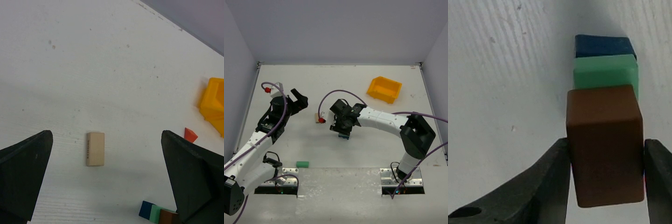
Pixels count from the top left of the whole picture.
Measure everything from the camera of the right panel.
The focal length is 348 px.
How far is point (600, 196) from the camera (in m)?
0.148
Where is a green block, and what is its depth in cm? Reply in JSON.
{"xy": [606, 71], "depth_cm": 15.4}
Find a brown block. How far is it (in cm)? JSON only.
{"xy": [605, 143], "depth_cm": 13.6}
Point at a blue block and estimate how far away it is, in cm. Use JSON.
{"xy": [602, 45], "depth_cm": 18.3}
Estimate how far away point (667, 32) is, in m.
0.194
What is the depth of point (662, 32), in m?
0.194
